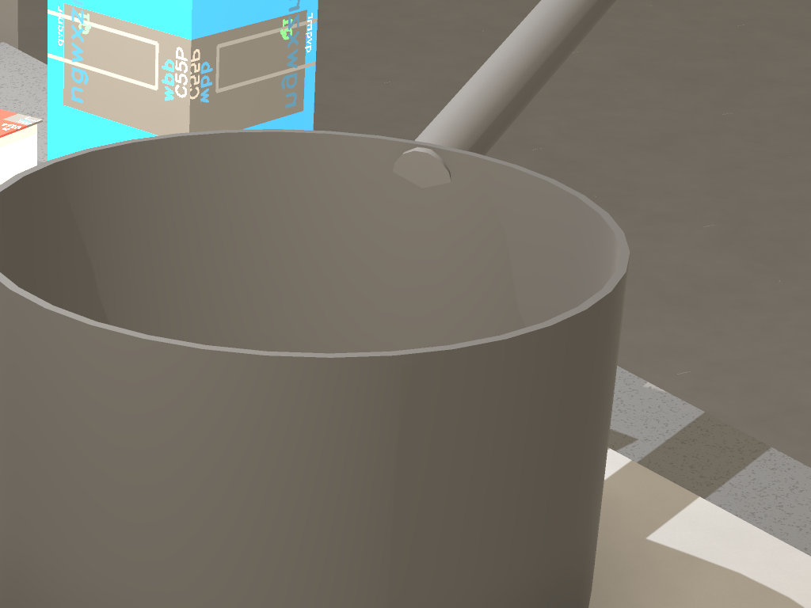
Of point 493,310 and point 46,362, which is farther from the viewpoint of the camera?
point 493,310

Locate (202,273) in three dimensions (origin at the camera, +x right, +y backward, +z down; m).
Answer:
(-0.069, -0.916, -0.010)

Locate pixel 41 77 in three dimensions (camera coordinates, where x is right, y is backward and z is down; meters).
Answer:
(-0.183, -1.348, -0.114)

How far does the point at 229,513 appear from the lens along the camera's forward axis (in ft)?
2.439

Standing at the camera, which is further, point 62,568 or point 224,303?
point 224,303

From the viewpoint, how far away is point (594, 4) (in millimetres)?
1008

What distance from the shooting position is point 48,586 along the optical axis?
2.566 feet

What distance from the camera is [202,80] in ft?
3.110

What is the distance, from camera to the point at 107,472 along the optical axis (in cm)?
75.2

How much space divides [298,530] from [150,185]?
0.191m

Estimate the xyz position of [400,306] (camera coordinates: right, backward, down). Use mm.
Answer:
(-2, -921, 1)

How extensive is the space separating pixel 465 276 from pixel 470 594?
0.538 ft

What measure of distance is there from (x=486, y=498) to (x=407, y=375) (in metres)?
0.051

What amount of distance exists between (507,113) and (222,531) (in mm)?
248

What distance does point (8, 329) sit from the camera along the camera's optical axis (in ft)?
2.513

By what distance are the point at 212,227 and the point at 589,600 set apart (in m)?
0.184

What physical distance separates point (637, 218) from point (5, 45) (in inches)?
75.14

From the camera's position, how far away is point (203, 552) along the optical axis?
29.51 inches

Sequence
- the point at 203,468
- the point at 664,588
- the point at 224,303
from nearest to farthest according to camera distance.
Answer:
the point at 203,468 < the point at 664,588 < the point at 224,303

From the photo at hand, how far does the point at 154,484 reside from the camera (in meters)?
0.746

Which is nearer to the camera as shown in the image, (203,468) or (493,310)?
(203,468)

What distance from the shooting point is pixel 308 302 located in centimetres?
92.7

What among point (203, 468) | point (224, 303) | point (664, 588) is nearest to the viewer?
point (203, 468)
